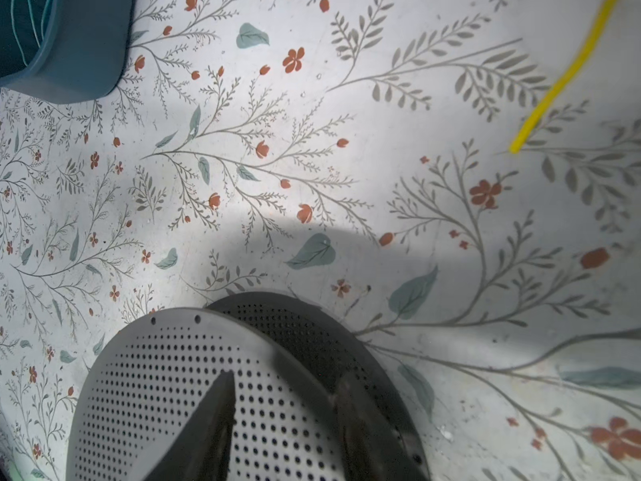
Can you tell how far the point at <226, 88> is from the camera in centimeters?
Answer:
20.2
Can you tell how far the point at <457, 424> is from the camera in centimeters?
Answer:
14.5
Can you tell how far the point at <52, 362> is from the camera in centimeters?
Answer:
26.6
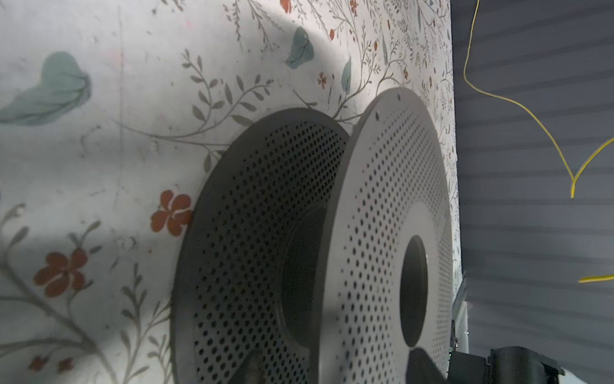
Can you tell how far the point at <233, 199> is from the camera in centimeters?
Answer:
14.2
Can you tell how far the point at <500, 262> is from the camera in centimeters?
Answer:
67.5
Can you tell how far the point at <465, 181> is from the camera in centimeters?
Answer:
69.7
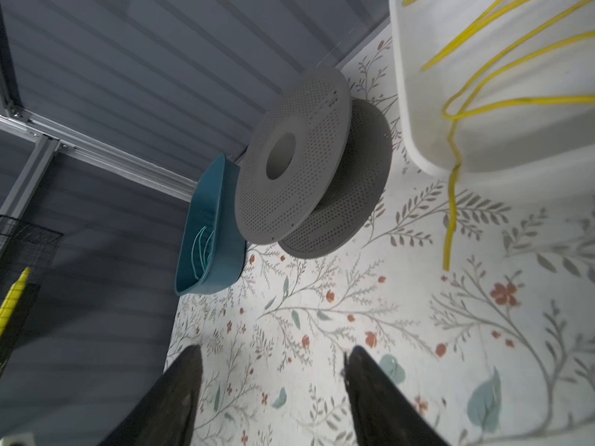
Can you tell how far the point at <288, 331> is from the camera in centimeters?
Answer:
29.0
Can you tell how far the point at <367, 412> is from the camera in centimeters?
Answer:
8.0
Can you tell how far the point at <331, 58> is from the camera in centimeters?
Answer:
40.1
